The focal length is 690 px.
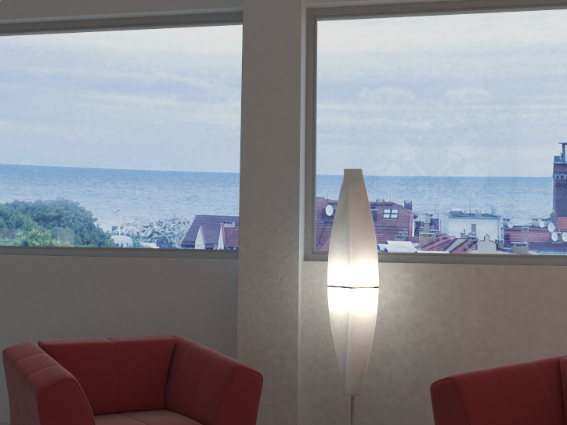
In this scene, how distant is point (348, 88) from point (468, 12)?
96cm

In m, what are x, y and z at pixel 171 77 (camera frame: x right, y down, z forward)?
(-0.83, -1.01, 5.08)

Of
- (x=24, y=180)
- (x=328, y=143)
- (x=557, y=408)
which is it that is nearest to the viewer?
(x=557, y=408)

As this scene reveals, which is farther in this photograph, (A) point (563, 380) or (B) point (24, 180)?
(B) point (24, 180)

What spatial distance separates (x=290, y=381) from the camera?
14.8ft

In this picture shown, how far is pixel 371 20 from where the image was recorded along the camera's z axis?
16.0 feet

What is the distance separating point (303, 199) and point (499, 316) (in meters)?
1.47

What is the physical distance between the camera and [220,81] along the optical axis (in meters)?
5.03

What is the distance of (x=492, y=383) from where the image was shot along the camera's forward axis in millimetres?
3462

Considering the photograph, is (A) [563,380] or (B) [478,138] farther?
(B) [478,138]

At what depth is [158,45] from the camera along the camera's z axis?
5114 mm

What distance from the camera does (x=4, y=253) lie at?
5.16 m

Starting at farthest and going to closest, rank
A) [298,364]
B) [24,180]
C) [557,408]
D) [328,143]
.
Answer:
[24,180] > [328,143] > [298,364] > [557,408]

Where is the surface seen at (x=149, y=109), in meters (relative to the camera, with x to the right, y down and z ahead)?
(-1.00, -0.76, 5.09)

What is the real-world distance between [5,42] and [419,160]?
3296 mm

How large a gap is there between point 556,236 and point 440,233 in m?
0.73

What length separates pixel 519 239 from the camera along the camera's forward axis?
4.66m

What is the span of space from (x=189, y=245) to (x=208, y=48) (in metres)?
1.45

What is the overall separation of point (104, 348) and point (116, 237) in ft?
4.34

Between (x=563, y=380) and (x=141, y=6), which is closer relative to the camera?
(x=563, y=380)

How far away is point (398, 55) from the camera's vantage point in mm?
4852

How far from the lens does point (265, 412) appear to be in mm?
4509

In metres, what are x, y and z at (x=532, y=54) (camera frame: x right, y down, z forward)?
(1.67, -1.07, 4.72)
